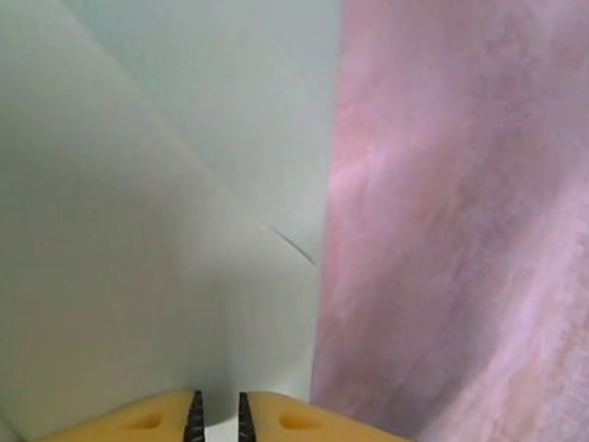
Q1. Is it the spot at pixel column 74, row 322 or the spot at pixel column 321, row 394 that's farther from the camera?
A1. the spot at pixel column 321, row 394

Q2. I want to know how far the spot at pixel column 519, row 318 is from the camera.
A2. 21.5 cm

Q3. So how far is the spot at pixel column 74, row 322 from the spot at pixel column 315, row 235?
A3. 4.8 cm

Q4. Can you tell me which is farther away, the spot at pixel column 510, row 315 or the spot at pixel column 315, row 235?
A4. the spot at pixel column 510, row 315

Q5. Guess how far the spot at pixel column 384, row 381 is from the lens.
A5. 14.7 cm

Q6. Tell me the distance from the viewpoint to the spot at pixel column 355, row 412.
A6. 14.0 cm

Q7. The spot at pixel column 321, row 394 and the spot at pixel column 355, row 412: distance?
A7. 1.9 cm

